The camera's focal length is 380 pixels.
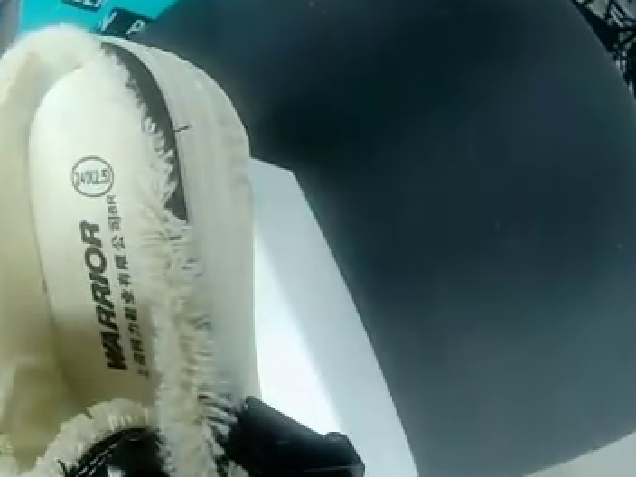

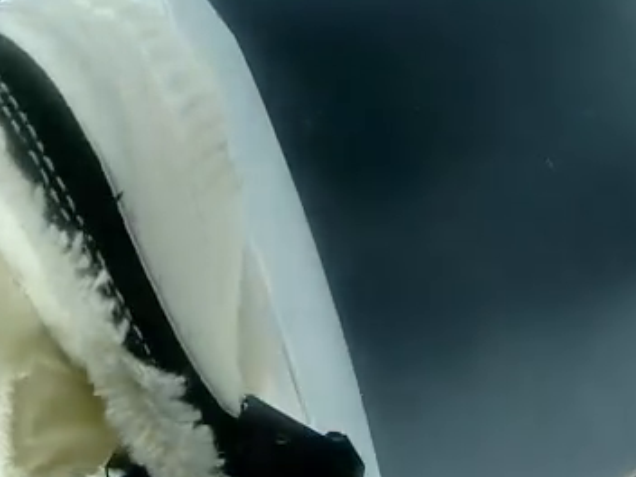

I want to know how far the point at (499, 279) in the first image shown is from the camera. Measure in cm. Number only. 34.0
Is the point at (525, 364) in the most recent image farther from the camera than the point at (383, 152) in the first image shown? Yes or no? no
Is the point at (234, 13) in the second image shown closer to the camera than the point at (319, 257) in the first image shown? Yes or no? yes
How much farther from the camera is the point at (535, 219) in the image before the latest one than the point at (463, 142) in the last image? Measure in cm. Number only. 10.4
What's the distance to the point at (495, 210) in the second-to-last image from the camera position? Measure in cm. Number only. 34.2
